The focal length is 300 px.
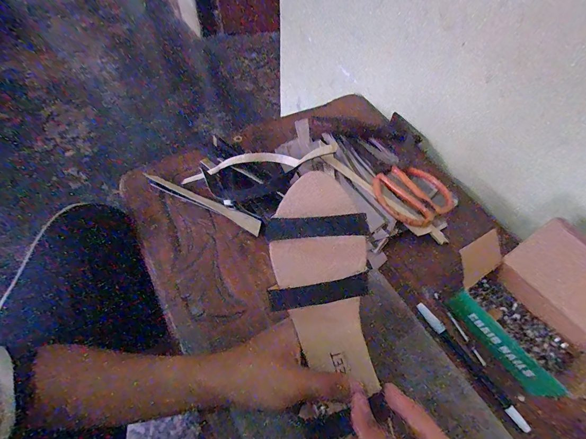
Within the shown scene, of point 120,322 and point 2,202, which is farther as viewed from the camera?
point 120,322

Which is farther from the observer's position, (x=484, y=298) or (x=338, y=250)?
(x=484, y=298)

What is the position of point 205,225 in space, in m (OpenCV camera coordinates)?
(-0.113, 0.007, 0.387)

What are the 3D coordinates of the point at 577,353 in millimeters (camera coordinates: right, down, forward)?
(299, 141, 316)

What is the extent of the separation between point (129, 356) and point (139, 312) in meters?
0.047

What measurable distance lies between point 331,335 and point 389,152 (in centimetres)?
33.9

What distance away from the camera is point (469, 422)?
28.4 cm

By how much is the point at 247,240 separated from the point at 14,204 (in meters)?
0.229

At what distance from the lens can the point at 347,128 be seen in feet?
1.638

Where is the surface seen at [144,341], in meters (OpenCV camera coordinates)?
(-0.168, 0.139, 0.340)

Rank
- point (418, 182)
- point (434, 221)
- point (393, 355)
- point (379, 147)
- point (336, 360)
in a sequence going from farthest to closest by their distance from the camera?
point (379, 147)
point (418, 182)
point (434, 221)
point (393, 355)
point (336, 360)

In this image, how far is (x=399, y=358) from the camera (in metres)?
0.308

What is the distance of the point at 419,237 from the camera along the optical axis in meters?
0.381

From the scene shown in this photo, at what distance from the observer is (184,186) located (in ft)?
1.381

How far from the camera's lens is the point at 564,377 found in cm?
30.5

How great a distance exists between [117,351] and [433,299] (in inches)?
14.27

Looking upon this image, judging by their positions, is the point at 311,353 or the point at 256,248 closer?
the point at 311,353

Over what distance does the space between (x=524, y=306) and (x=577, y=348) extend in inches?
2.23

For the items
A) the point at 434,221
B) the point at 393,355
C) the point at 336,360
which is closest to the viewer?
the point at 336,360

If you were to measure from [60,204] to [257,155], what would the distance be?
0.232 m

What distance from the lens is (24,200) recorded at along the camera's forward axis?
0.880ft

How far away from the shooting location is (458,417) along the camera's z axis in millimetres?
287

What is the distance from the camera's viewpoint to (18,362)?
0.926ft
